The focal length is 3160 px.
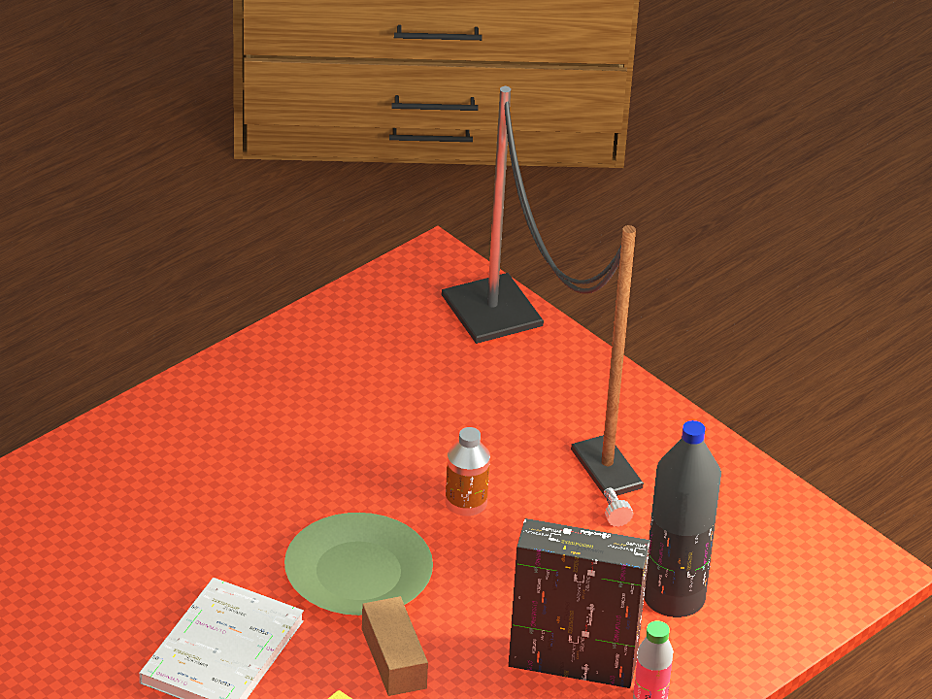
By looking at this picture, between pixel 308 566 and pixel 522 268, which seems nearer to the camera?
pixel 308 566

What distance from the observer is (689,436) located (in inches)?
165.38

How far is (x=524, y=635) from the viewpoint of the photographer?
4.24m

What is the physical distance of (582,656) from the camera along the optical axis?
13.929 feet

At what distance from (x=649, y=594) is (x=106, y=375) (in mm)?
1620

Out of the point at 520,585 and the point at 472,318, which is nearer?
the point at 520,585

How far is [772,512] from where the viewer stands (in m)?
4.55

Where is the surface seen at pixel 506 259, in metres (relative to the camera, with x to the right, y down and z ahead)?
(0.077, -0.171, 5.994)

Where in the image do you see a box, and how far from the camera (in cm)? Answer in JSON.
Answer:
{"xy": [394, 646], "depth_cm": 423.7}

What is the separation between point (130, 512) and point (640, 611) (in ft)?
2.54

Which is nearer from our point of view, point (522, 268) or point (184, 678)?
point (184, 678)

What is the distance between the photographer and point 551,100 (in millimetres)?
5958

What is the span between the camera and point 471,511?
4.51m

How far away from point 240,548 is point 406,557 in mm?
235

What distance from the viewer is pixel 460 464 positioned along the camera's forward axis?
4.46 meters

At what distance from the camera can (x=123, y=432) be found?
4.62 meters

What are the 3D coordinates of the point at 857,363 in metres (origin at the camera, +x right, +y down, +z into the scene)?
(0.720, 0.026, 5.801)

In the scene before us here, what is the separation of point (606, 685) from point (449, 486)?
40.6cm
